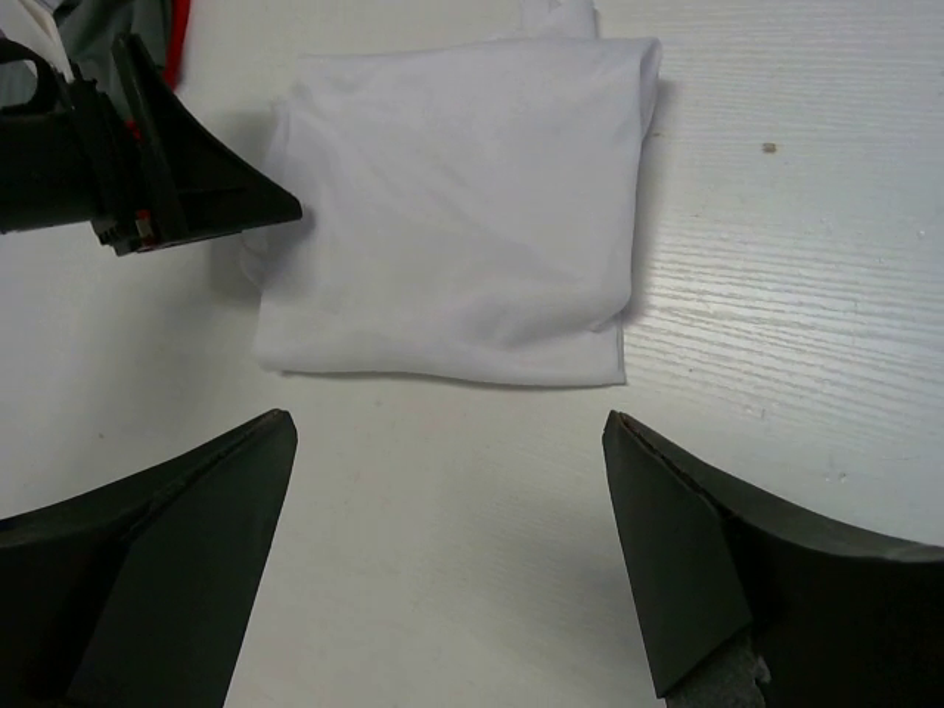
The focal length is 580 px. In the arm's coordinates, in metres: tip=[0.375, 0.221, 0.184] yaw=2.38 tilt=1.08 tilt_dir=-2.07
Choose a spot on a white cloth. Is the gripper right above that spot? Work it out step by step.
White cloth: at (463, 176)
Going straight down, the gripper lands at: (605, 434)
Offset right in the image ≈ -0.079 m
Offset up in the image ≈ 0.154 m
Image right, in the arm's axes = (cos(yaw), sin(yaw)) = (cos(2.38), sin(2.38)) = (-0.724, 0.690)
Image up, in the arm's axes = (-sin(yaw), cos(yaw)) = (-0.690, -0.724)
Move = offset right × image right + offset up × image up = -0.079 × (-0.724, 0.690) + 0.154 × (-0.690, -0.724) = (-0.049, -0.166) m
Goal = tip + move = (0.375, 0.221) + (-0.049, -0.166) = (0.326, 0.055) m
Distance to move = √((-0.049)² + (-0.166)²) = 0.173 m
Lined up (within 0.02 m)? 0.173 ≥ 0.02, so no
